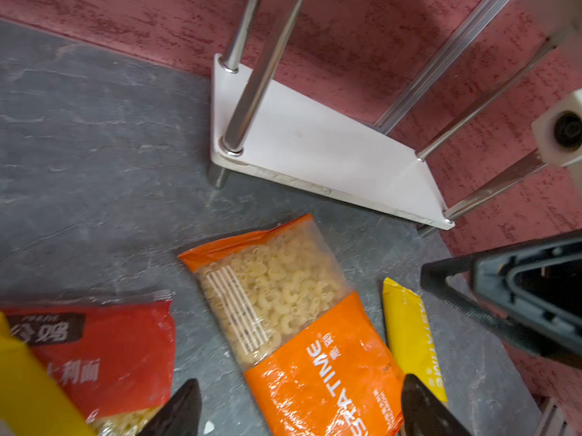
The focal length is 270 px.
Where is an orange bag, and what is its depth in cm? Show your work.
Pixel: (323, 376)
Opposite edges: (246, 378), (366, 316)
Size in the image = sqrt((366 - 246)^2 + (378 - 316)^2) = 135 px
Real size ≈ 15.5 cm
Depth = focal length * real size / size in the image = 270 * 15.5 / 135 = 31.0 cm
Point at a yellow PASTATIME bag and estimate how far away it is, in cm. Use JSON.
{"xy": [3, 426], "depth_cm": 14.3}
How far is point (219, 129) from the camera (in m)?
0.332
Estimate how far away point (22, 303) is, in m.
0.214
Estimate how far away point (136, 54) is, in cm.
43.0
